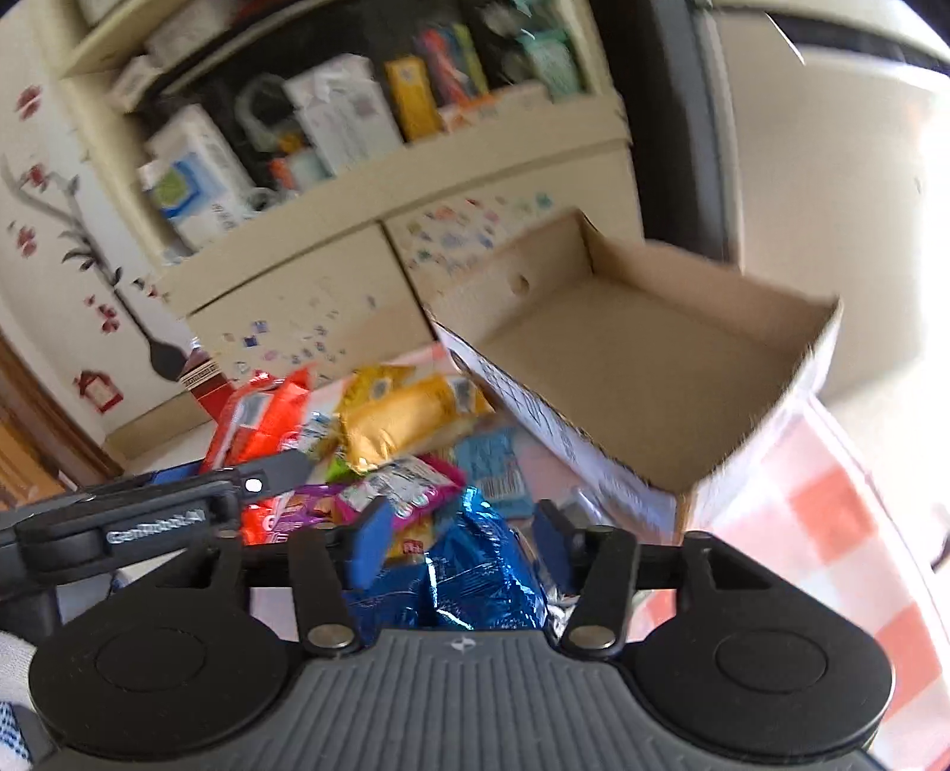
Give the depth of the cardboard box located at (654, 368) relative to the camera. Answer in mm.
approx. 333 millimeters
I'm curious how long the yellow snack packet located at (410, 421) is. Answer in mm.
approx. 119 millimeters
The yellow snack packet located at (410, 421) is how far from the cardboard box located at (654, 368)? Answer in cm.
approx. 20.0 centimeters
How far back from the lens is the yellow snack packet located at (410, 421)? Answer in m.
approx. 0.340 meters
